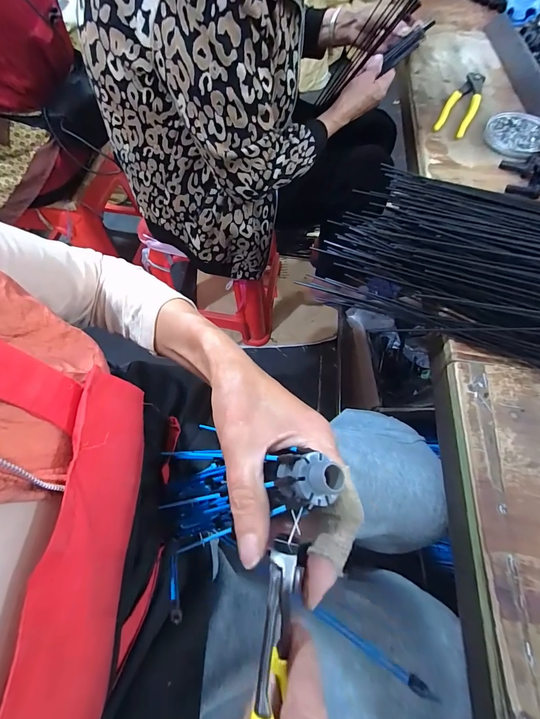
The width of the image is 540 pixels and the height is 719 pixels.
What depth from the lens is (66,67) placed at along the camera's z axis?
0.586 meters

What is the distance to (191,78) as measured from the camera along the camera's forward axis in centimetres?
36.6

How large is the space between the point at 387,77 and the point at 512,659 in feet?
2.467

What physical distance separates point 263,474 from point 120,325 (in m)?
0.237

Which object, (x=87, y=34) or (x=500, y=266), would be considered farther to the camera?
(x=500, y=266)

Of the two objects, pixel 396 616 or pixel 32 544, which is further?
pixel 396 616

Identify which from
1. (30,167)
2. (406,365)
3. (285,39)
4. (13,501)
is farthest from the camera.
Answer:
(406,365)

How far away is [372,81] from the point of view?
54.7 cm

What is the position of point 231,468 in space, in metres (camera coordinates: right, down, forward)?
(-0.024, 0.059, 0.199)

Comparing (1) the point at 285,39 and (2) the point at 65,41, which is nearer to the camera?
(1) the point at 285,39

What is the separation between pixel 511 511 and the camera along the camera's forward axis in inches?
12.64

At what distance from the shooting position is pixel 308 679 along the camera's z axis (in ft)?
0.582

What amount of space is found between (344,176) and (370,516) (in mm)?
603

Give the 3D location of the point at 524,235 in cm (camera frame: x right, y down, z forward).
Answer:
(36.1, -18.7, 49.4)

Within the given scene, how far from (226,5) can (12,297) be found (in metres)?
0.401

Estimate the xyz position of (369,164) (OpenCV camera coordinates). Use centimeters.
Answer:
(19.5, -39.8, 63.3)

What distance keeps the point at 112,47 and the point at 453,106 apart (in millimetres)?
523

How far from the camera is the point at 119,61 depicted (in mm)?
394

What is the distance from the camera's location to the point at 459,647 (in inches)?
13.71

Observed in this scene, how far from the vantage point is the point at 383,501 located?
38.1 centimetres

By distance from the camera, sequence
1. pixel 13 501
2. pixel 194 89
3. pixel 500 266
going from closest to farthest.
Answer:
pixel 13 501 < pixel 194 89 < pixel 500 266

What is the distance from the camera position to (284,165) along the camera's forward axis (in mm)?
503

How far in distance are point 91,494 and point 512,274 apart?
2.094 feet
